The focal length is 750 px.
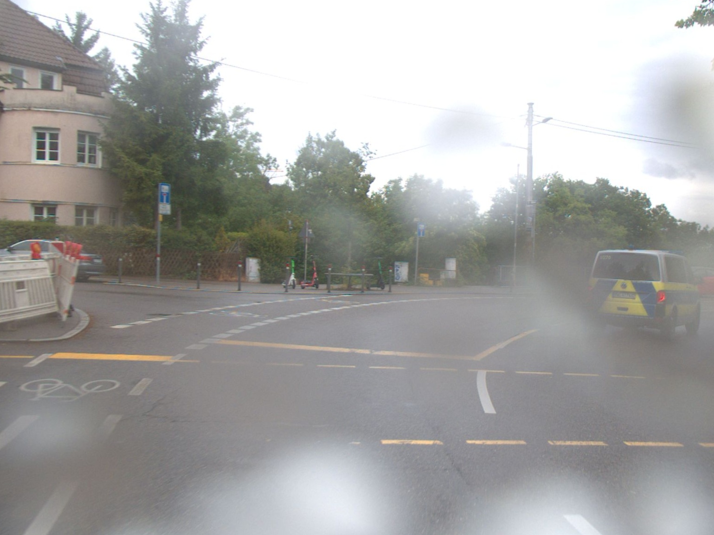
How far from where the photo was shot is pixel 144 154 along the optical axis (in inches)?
1304

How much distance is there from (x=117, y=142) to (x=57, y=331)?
21708mm

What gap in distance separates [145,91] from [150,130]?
1.96m

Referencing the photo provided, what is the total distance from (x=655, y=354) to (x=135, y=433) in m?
10.6

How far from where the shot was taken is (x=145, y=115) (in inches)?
1302

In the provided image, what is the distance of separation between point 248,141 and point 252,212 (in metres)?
10.7

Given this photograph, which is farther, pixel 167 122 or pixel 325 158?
pixel 325 158

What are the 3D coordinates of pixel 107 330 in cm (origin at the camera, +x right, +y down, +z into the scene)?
(-433, 105, 1330)

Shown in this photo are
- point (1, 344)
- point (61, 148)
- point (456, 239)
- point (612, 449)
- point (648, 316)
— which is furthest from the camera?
point (456, 239)

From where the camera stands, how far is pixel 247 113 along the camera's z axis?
57166 mm

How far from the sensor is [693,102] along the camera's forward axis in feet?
56.7

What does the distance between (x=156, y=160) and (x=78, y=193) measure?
4036mm

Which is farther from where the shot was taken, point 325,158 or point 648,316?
point 325,158

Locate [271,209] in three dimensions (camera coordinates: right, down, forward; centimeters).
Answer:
(-541, -352, 4807)

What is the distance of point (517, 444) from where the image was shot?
634 cm

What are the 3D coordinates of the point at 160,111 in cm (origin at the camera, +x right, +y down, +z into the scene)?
(-863, -660, 3351)

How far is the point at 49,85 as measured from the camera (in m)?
39.1

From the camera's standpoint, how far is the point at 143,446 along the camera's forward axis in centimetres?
604

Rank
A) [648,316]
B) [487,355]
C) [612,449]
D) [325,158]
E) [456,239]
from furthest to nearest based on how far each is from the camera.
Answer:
[325,158]
[456,239]
[648,316]
[487,355]
[612,449]

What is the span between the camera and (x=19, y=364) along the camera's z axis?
9812 millimetres

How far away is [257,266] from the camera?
34.3 metres

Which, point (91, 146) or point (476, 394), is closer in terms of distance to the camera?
point (476, 394)

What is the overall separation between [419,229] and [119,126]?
14697 millimetres
